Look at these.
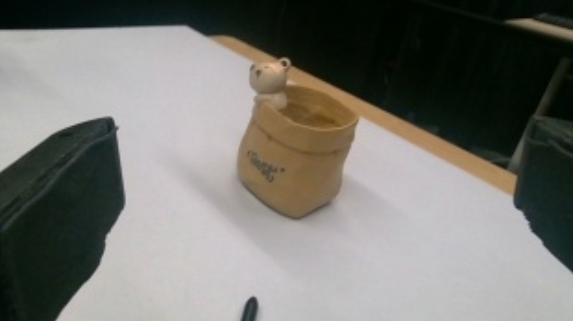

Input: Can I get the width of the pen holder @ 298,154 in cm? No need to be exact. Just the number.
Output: 8
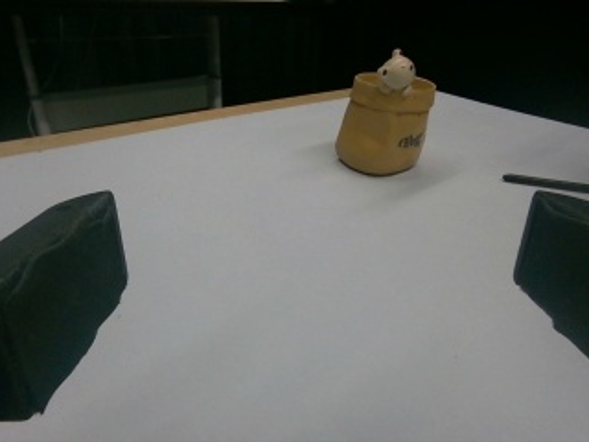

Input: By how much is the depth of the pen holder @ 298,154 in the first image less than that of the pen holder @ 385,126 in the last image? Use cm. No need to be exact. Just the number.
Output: 7
